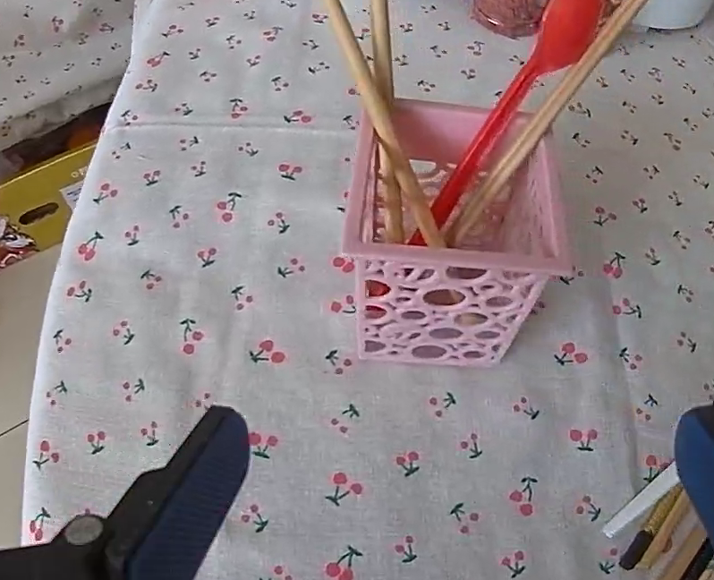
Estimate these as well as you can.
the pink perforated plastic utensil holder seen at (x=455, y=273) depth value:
7.5 inches
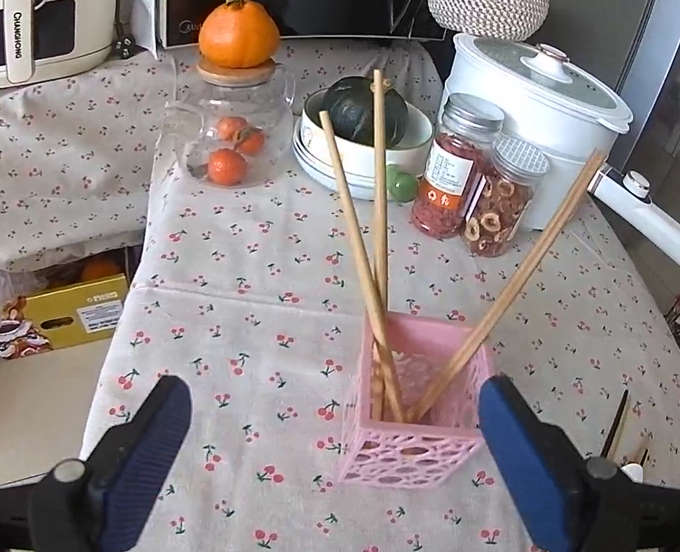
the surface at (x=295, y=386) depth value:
12.2 inches
